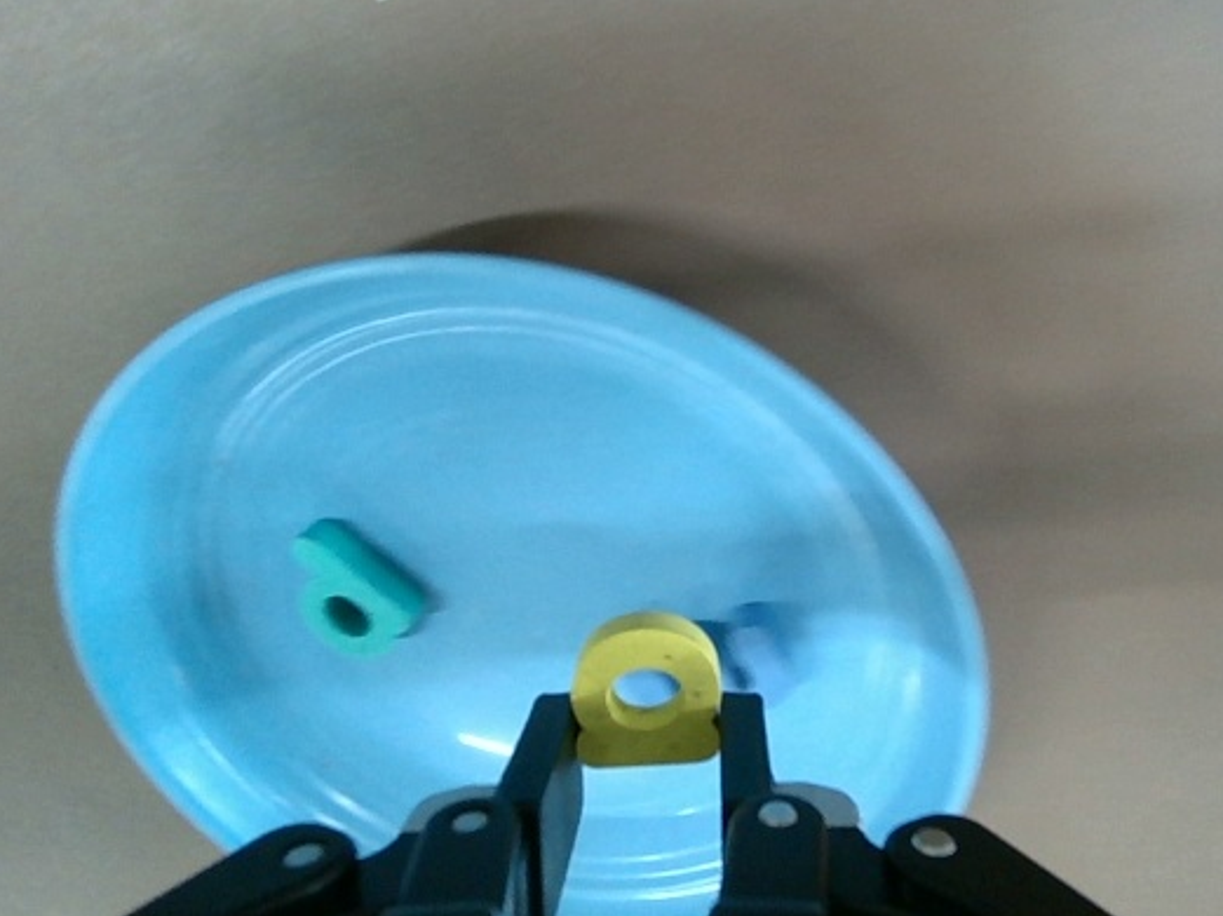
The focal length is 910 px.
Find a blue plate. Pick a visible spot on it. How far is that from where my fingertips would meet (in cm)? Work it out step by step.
Where the fingertips would meet: at (649, 744), depth ≈ 16.4 cm
Blue plate: at (555, 442), depth ≈ 18.7 cm
Ahead = object depth − fingertip depth = 18.7 − 16.4 = 2.3 cm
Right of the fingertips ≈ -2.1 cm
Down from the fingertips ≈ -5.4 cm
Straight-line distance = √(ahead² + right² + down²) = √(2.3² + (-2.1)² + (-5.4)²) = 6.2 cm
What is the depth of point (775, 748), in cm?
21.6
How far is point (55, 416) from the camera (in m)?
0.205
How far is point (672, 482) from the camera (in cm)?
18.8
